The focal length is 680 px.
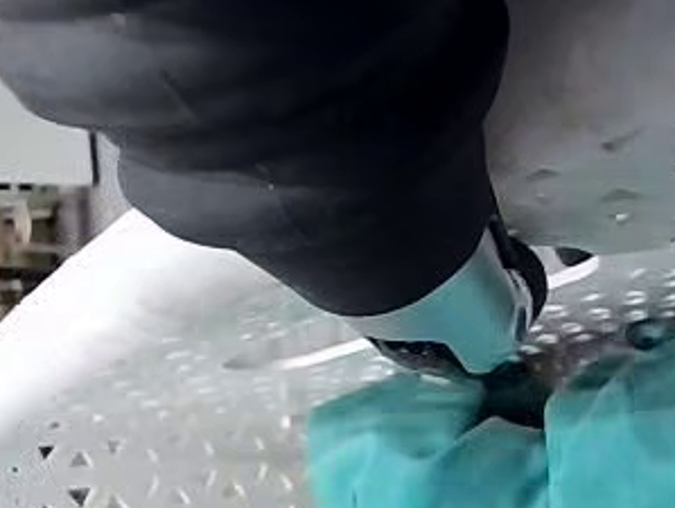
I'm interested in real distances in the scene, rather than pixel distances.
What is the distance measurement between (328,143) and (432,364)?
5.8cm

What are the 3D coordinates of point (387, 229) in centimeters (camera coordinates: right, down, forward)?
(0.5, -0.3, 6.9)

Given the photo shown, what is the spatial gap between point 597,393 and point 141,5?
14.1 centimetres

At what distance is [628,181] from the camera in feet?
0.29

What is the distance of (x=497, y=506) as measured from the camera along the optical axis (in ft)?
0.55

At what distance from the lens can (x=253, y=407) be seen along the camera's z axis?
23.4 centimetres

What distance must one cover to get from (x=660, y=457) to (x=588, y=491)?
0.73 inches

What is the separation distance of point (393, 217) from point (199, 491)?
190 millimetres

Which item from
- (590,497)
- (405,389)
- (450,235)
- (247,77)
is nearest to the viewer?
(247,77)

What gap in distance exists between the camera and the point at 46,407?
0.20m

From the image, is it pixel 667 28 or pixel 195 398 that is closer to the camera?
pixel 667 28

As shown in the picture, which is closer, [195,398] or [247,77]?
[247,77]

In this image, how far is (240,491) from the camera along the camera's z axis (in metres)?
0.24

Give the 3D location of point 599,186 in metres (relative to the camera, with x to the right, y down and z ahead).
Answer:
(0.036, -0.010, 0.090)

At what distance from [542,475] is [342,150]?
5.36 inches

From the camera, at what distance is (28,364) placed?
177 mm

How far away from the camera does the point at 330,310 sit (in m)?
0.09

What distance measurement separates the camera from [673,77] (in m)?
0.07

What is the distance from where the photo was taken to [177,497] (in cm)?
23.0

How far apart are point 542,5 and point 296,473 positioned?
0.684ft

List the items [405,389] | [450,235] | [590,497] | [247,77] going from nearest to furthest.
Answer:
[247,77]
[450,235]
[590,497]
[405,389]

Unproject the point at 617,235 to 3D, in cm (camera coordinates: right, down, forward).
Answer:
(4.8, -0.3, 11.1)

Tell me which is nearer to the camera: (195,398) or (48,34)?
(48,34)
